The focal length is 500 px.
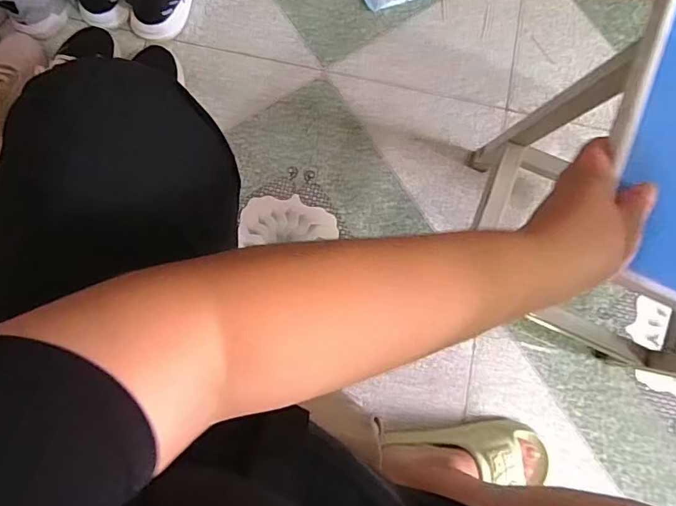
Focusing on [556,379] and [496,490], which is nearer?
[496,490]

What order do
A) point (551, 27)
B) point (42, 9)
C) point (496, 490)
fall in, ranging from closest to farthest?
1. point (496, 490)
2. point (42, 9)
3. point (551, 27)

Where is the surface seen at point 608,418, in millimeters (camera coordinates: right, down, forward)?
(374, 227, 807)

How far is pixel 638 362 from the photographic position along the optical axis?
2.364 ft

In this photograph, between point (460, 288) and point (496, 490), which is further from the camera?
point (496, 490)

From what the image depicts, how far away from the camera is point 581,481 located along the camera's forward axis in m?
0.80

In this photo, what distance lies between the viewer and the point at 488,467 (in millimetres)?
699

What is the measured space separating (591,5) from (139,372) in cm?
97.0

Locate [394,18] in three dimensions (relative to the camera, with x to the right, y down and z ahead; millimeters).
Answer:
(93, -397, 814)

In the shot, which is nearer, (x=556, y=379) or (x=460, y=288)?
(x=460, y=288)

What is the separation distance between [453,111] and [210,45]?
0.41 metres

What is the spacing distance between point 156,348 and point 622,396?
79.1 cm

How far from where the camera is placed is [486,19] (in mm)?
841

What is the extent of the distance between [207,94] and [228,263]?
61.1 centimetres

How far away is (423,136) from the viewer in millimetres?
806

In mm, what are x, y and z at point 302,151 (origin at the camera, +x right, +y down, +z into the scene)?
(-59, -164, 781)

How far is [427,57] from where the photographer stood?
81.9cm

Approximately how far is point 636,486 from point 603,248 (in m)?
0.63

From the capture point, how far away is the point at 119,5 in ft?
2.35

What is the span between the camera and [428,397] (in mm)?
771

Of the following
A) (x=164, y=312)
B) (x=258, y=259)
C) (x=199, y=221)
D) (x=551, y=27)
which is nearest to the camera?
(x=164, y=312)

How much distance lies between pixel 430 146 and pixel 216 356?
65.4 cm

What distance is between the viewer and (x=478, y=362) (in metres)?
0.79
